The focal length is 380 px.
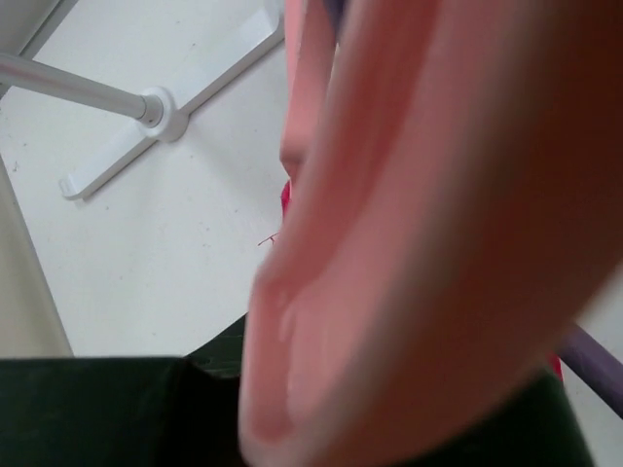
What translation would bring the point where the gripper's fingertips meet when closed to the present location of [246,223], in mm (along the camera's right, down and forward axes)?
(-67, -33, 261)

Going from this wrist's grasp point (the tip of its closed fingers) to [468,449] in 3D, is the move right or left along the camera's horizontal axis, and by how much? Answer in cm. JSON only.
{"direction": "right", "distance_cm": 1.7}

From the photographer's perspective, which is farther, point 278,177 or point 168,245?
point 168,245

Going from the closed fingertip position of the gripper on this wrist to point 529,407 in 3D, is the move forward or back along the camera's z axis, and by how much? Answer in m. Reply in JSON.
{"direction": "back", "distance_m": 0.119}

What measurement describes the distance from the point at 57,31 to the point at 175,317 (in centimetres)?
43.3

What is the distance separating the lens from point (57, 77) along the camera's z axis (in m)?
0.316

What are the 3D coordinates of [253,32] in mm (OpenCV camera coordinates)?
(-60, -202, 371)

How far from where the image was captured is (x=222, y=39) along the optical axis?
0.409m

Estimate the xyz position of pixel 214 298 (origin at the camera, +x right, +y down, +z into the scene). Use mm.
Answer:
(-114, 68, 436)

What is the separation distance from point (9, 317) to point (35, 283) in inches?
2.40

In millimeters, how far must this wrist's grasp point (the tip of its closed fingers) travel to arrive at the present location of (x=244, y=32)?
322

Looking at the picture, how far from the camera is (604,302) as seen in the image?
282 millimetres

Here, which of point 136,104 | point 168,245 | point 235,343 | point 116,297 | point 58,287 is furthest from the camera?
point 58,287

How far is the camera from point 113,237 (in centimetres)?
49.8

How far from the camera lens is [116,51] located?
1.564 feet

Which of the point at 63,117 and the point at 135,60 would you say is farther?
the point at 63,117

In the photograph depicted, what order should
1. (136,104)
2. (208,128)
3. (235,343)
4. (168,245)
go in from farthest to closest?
(168,245)
(208,128)
(136,104)
(235,343)

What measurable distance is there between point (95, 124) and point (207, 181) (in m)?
0.203

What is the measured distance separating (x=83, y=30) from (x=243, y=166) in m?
0.323

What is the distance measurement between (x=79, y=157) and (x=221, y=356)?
1.831 feet

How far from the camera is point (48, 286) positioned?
567 millimetres

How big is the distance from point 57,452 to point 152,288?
48.5cm

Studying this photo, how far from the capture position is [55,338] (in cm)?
56.4

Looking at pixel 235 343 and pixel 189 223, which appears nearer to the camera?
pixel 235 343

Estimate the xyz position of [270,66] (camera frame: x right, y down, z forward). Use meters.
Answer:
(-0.045, -0.176, 0.387)

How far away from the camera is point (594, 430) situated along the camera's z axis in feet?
0.950

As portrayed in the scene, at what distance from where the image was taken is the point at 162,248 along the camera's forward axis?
1.520 feet
